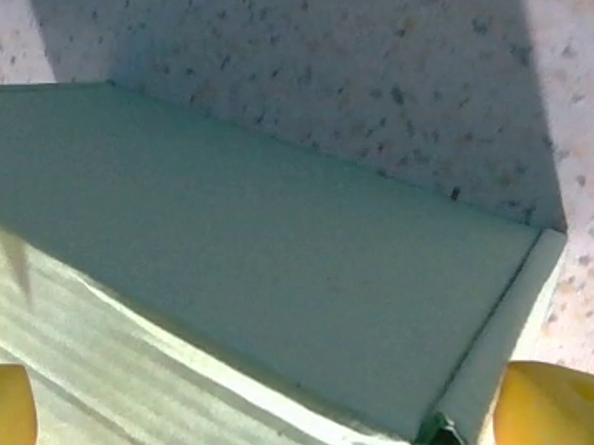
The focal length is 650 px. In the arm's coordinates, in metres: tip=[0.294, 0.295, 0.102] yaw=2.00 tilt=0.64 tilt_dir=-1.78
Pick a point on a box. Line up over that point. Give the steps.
Box: at (218, 249)
Going straight down, the gripper lands at: (262, 397)
Error right in the image ≈ -0.016 m
Error up in the image ≈ 0.017 m
Image right, in the arm's axes = (cos(yaw), sin(yaw)) = (cos(2.00), sin(2.00)) = (-0.416, 0.909)
Image up, in the arm's axes = (-sin(yaw), cos(yaw)) = (-0.909, -0.416)
Move = error right × image right + error up × image up = -0.016 × (-0.416, 0.909) + 0.017 × (-0.909, -0.416) = (-0.009, -0.022) m
New position = tip + move = (0.294, 0.295) + (-0.009, -0.022) = (0.285, 0.273) m
Length of the move = √((-0.009)² + (-0.022)²) = 0.024 m
Lined up before moving (within 0.02 m)? 0.024 ≥ 0.02, so no
